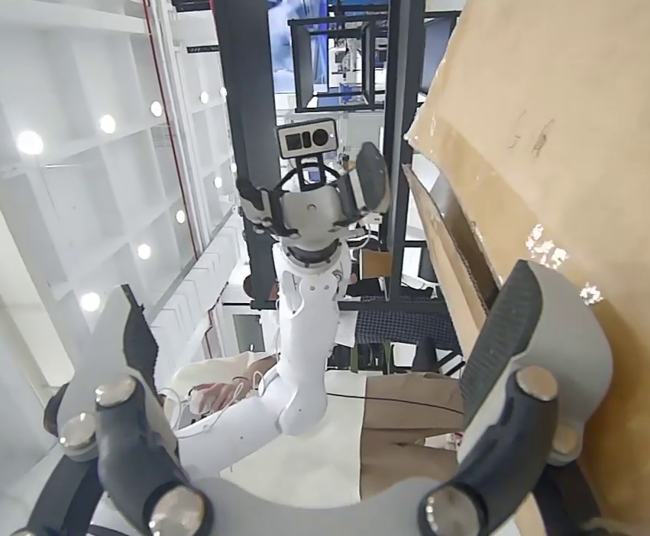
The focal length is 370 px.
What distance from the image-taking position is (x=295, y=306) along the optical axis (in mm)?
519

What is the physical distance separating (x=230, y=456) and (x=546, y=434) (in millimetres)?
631

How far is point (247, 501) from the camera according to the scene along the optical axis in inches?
2.52

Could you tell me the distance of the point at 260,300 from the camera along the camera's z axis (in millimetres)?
876

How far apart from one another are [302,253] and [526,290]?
0.339 metres

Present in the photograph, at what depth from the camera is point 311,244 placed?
392mm

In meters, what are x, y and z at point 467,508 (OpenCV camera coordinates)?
(0.022, 0.038, 0.058)

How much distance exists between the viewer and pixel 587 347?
0.074 meters

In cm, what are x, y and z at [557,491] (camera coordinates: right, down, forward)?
(4.8, 4.6, 7.5)

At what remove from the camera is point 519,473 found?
62 millimetres

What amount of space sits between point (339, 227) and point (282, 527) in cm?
31.1

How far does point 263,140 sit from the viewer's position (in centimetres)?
81.8

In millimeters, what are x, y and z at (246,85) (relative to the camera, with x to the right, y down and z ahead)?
(-155, -345, 689)

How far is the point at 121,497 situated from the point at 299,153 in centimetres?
36.5

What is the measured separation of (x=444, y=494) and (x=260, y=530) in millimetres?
30

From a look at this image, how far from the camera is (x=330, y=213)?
13.81 inches

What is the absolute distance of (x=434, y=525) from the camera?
0.190 ft
